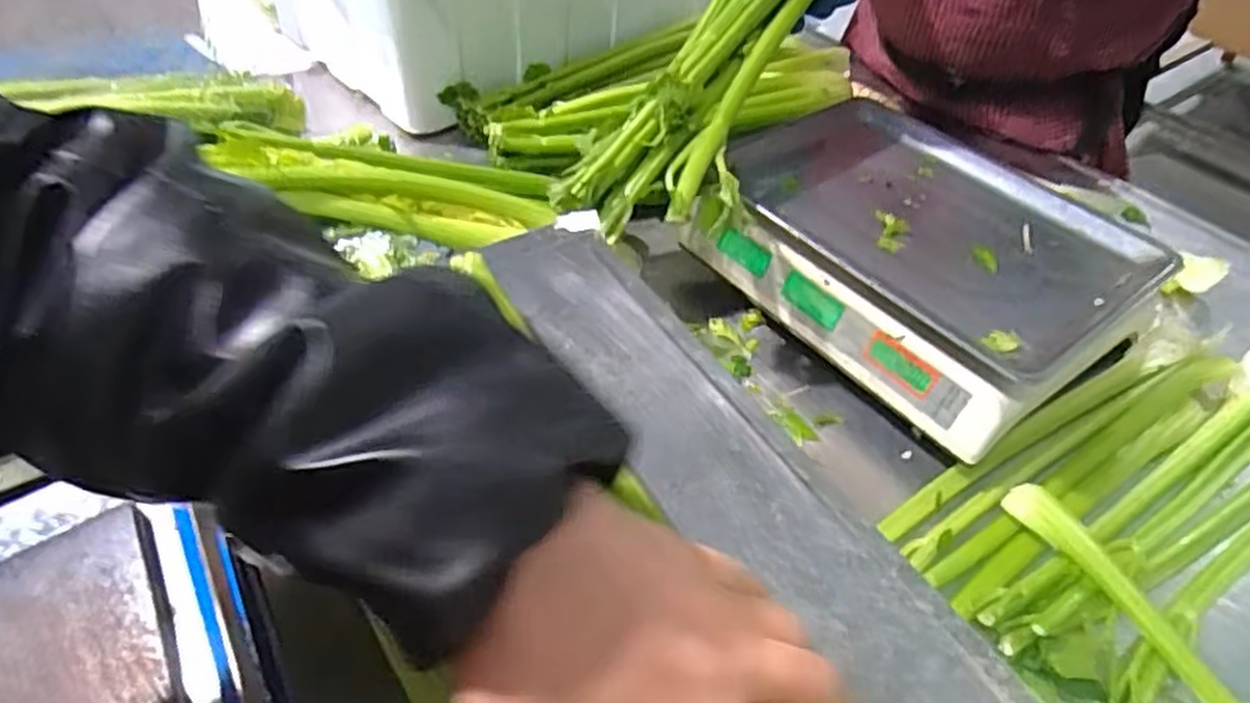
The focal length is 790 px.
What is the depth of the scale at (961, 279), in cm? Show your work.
Edge pixels: (729, 150), (1091, 367)
Actual span ≈ 38.5 cm
Span in the image = √((1091 − 729)² + (367 − 150)²) = 422 px
Depth = focal length × actual span / span in the image = 790 × 38.5 / 422 = 72.1 cm
